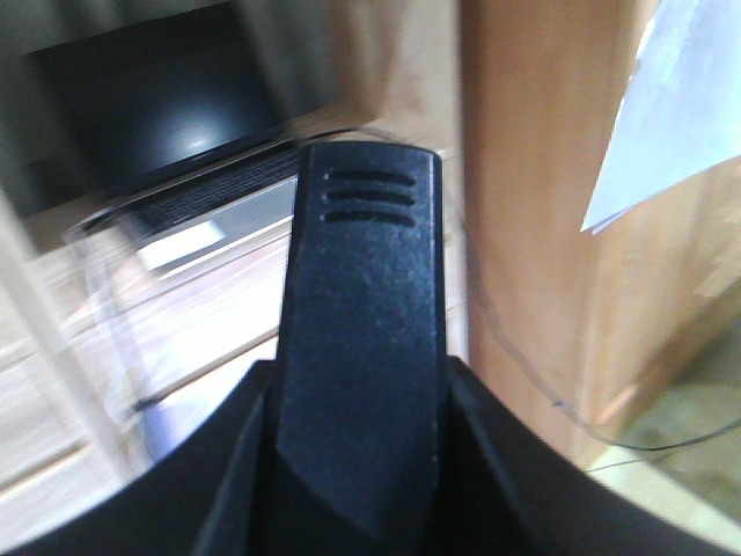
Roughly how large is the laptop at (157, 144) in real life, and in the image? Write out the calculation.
True size ≈ 31.0 cm
Opposite edges: (81, 178), (270, 94)
Size in pixels = √((270 - 81)² + (178 - 94)²) = 207 px
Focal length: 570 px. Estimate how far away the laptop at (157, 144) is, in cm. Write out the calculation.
Distance = focal length · true size / size in pixels = 570 · 31.0 / 207 = 85.4 cm
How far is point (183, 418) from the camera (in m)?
0.76
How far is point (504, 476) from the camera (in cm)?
7.2
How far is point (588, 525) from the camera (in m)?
0.06
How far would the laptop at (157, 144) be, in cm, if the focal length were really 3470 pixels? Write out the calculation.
Distance = focal length · true size / size in pixels = 3470 · 31.0 / 207 = 519.7 cm
